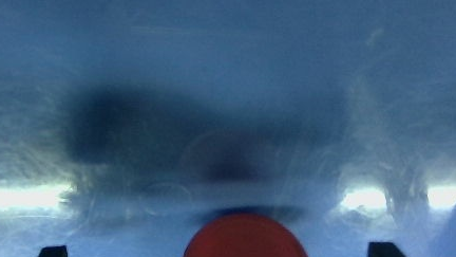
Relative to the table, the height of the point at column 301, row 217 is 0 centimetres.
